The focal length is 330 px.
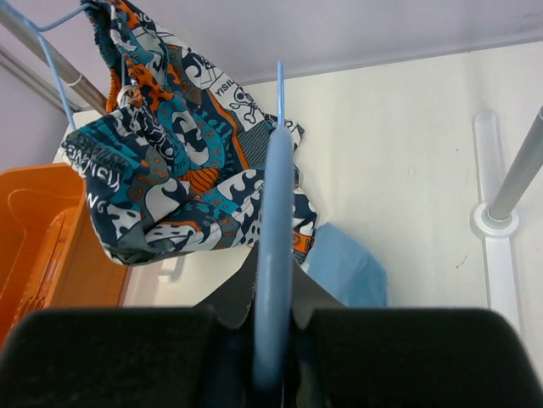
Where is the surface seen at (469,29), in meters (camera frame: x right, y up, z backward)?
(0.355, 0.325, -0.599)

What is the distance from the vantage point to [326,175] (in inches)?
23.58

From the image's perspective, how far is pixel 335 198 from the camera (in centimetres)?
57.5

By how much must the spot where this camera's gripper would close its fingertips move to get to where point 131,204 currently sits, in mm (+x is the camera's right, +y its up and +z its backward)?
(-151, 23, -202)

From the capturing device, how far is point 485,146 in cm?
51.2

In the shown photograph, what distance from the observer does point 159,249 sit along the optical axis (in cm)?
35.1

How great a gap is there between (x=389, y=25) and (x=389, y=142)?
222 millimetres

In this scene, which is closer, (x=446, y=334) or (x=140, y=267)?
(x=446, y=334)

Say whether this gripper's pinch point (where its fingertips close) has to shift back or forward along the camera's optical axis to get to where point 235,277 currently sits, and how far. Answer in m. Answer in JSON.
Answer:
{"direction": "back", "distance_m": 0.049}

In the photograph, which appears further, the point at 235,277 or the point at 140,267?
the point at 140,267

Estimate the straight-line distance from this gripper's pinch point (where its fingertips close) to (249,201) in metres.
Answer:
0.339

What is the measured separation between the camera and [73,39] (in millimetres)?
717

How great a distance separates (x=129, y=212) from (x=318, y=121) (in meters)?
0.432

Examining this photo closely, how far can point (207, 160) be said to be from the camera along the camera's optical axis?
572 millimetres

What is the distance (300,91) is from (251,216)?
0.356 m

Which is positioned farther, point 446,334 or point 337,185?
point 337,185

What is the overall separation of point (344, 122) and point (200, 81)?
0.915 feet

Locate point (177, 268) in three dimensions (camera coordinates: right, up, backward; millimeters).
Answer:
(-176, -109, -600)

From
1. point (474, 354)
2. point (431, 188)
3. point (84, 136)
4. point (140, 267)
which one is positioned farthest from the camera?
point (140, 267)

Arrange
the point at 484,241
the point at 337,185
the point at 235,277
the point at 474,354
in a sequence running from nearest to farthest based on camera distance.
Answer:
the point at 474,354, the point at 235,277, the point at 484,241, the point at 337,185

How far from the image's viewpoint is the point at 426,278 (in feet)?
1.574

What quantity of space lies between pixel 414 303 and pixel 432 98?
1.212 feet

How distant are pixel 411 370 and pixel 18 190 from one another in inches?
32.07

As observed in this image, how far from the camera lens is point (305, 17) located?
613mm

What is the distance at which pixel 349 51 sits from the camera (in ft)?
2.203

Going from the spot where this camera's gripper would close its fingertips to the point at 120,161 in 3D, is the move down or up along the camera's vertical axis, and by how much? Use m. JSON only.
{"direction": "up", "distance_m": 0.064}

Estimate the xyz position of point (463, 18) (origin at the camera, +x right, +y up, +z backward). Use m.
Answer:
(0.334, 0.335, -0.581)
